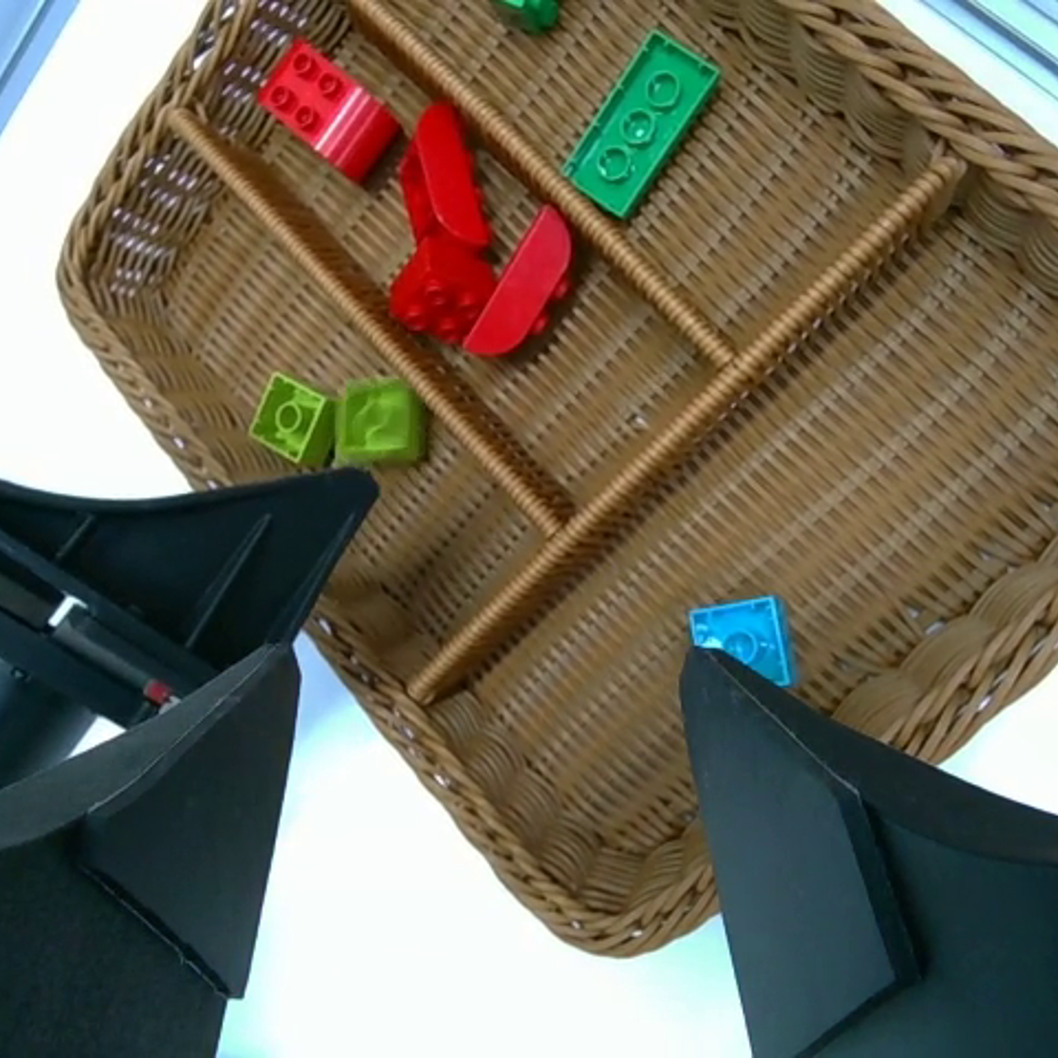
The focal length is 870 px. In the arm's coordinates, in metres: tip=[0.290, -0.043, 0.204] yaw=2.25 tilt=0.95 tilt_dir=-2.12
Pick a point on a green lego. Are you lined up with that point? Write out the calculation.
Green lego: at (666, 87)
Going straight down, the gripper lands at: (709, 604)
Error right in the image ≈ -0.016 m
Error up in the image ≈ 0.200 m
Image right, in the arm's axes = (cos(yaw), sin(yaw)) = (cos(2.25), sin(2.25)) = (-0.628, 0.778)
Image up, in the arm's axes = (-sin(yaw), cos(yaw)) = (-0.778, -0.628)
Move = error right * image right + error up * image up = -0.016 * (-0.628, 0.778) + 0.200 * (-0.778, -0.628) = (-0.146, -0.138) m
Goal = tip + move = (0.290, -0.043) + (-0.146, -0.138) = (0.144, -0.181) m
Distance to move = sqrt((-0.146)^2 + (-0.138)^2) = 0.201 m
Lined up (within 0.02 m)? 0.201 >= 0.02, so no
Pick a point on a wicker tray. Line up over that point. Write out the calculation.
Wicker tray: at (867, 380)
Going straight down, the gripper lands at: (709, 604)
Error right in the image ≈ 0.054 m
Error up in the image ≈ 0.083 m
Image right, in the arm's axes = (cos(yaw), sin(yaw)) = (cos(2.25), sin(2.25)) = (-0.628, 0.778)
Image up, in the arm's axes = (-sin(yaw), cos(yaw)) = (-0.778, -0.628)
Move = error right * image right + error up * image up = 0.054 * (-0.628, 0.778) + 0.083 * (-0.778, -0.628) = (-0.098, -0.010) m
Goal = tip + move = (0.290, -0.043) + (-0.098, -0.010) = (0.192, -0.053) m
Distance to move = sqrt((-0.098)^2 + (-0.010)^2) = 0.099 m
Lined up before the move (within 0.02 m)? 0.099 >= 0.02, so no
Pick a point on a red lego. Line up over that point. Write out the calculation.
Red lego: at (314, 98)
Going straight down, the gripper lands at: (709, 604)
Error right in the image ≈ -0.157 m
Error up in the image ≈ 0.210 m
Image right, in the arm's axes = (cos(yaw), sin(yaw)) = (cos(2.25), sin(2.25)) = (-0.628, 0.778)
Image up, in the arm's axes = (-sin(yaw), cos(yaw)) = (-0.778, -0.628)
Move = error right * image right + error up * image up = -0.157 * (-0.628, 0.778) + 0.210 * (-0.778, -0.628) = (-0.065, -0.254) m
Goal = tip + move = (0.290, -0.043) + (-0.065, -0.254) = (0.225, -0.297) m
Distance to move = sqrt((-0.065)^2 + (-0.254)^2) = 0.262 m
Lined up before the move (within 0.02 m)? 0.262 >= 0.02, so no
